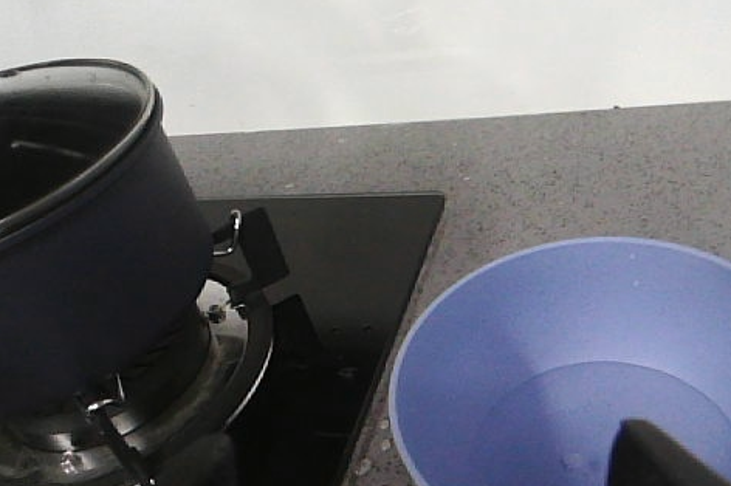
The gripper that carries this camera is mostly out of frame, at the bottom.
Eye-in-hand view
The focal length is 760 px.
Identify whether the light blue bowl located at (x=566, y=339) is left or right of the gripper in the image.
right
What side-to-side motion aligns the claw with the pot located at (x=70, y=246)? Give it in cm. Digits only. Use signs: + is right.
-13.1
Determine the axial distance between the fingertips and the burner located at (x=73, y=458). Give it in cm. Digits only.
21.2
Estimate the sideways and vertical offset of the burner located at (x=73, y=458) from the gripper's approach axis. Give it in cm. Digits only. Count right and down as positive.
-16.4, 13.7
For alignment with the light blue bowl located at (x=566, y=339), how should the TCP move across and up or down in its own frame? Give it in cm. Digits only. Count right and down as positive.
6.5, 7.4
